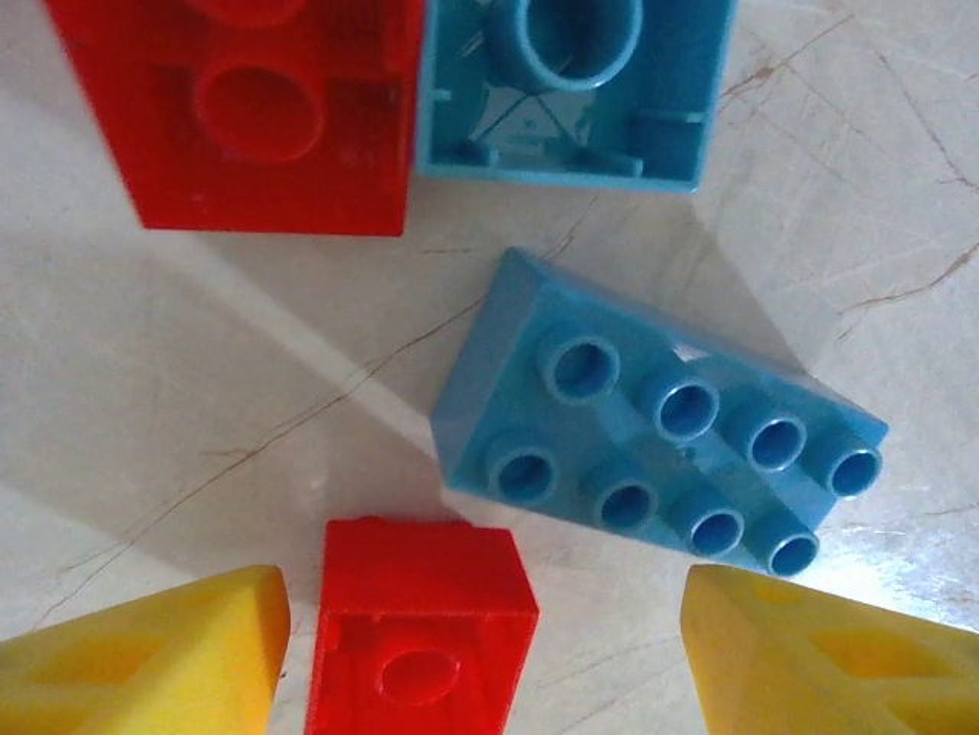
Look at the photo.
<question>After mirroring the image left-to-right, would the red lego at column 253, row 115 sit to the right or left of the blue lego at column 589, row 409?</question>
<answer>Right.</answer>
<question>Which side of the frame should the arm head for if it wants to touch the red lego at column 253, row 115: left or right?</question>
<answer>Left.</answer>
